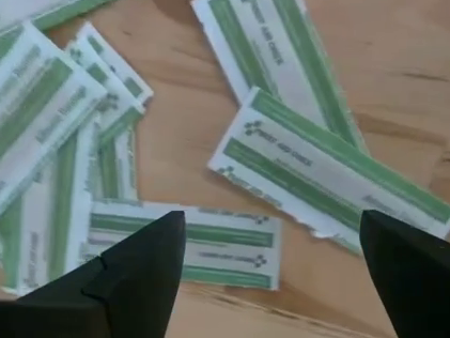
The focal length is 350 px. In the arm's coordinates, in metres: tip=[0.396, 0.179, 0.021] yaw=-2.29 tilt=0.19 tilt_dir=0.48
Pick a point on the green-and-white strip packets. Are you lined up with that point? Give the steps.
Green-and-white strip packets: pixel (331, 169)
Going straight down, the gripper lands at: (285, 193)
Error right in the picture ≈ 0.017 m
Error up in the picture ≈ 0.010 m
Picture right, in the arm's axes = (cos(yaw), sin(yaw)) = (cos(-2.29), sin(-2.29)) = (-0.659, -0.752)
Picture up, in the arm's axes = (-sin(yaw), cos(yaw)) = (0.752, -0.659)
Move = error right × picture right + error up × picture up = 0.017 × (-0.659, -0.752) + 0.010 × (0.752, -0.659) = (-0.004, -0.019) m
Goal = tip + move = (0.396, 0.179) + (-0.004, -0.019) = (0.392, 0.160) m
Distance to move = √((-0.004)² + (-0.019)²) = 0.019 m
Lined up (within 0.02 m)? 0.019 < 0.02, so yes
